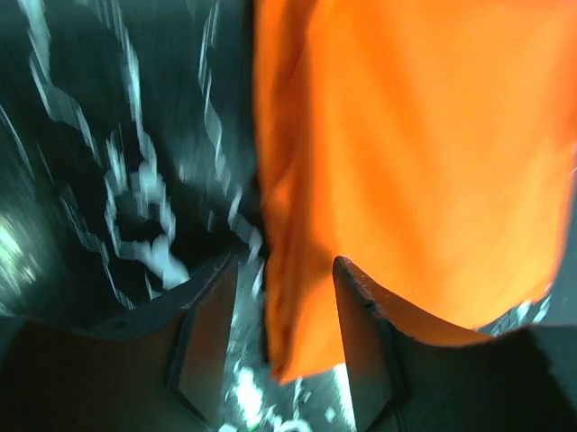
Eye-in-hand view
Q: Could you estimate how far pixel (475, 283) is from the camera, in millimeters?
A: Roughly 218 millimeters.
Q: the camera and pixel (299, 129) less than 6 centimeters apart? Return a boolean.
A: false
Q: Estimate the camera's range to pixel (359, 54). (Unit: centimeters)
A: Pixel (359, 54) sits about 14.6 centimeters away.
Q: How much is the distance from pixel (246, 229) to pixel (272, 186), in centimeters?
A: ~2.2 centimeters
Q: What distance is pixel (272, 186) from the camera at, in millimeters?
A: It's 153 millimeters away.
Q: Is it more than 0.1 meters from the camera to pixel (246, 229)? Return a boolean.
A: true
